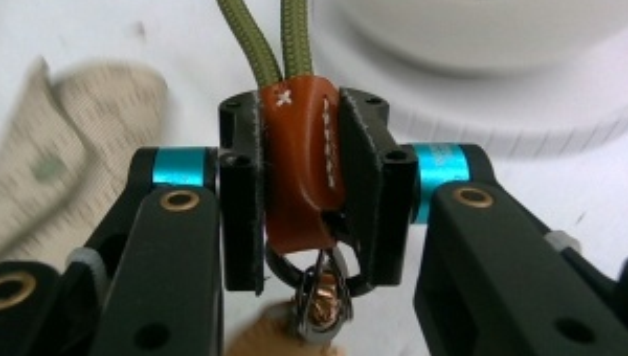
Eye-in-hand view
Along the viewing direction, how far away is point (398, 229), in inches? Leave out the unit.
3.6
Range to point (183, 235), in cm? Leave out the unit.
6.5
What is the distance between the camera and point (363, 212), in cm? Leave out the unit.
9.5
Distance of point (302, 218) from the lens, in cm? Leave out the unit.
10.4
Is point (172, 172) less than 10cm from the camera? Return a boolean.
True
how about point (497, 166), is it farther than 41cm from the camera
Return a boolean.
False
